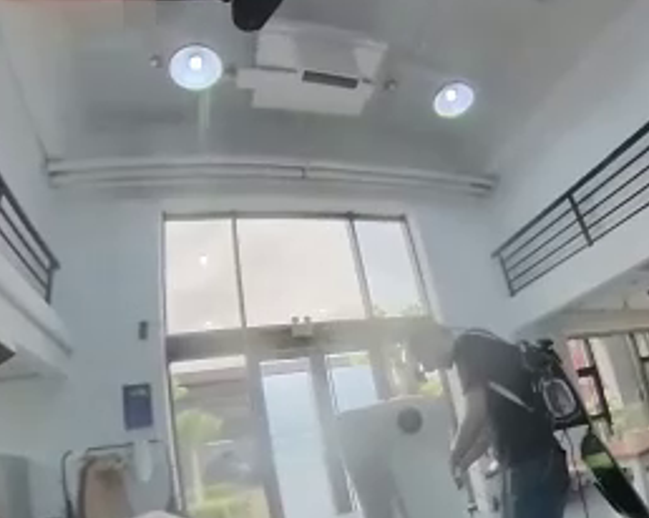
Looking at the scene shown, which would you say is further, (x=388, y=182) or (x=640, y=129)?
(x=388, y=182)

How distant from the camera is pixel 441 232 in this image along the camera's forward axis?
23.364ft

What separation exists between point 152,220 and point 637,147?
7.025m

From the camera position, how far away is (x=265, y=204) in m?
6.597

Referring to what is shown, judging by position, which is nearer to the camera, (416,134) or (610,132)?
(610,132)

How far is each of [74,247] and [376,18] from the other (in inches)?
213.43

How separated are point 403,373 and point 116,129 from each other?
6.259 meters

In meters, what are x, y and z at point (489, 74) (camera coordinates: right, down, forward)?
(2.738, -3.344, 6.286)

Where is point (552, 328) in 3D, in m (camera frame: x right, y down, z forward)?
(4.516, 1.191, 6.686)

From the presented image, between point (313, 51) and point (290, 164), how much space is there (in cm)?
177.6

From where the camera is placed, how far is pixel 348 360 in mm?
5751

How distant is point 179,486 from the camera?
4.013 metres

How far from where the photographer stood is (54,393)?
4.132 metres

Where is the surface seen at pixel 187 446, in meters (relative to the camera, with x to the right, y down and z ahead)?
(-1.869, 2.361, 4.460)

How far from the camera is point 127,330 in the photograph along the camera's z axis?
15.853 ft

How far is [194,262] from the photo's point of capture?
5.863 metres

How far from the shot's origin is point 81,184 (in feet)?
18.305

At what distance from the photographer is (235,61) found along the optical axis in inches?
224.71

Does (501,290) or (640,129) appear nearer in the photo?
(640,129)

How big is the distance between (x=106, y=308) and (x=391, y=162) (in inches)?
209.09

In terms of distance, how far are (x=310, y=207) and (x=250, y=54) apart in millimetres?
2624
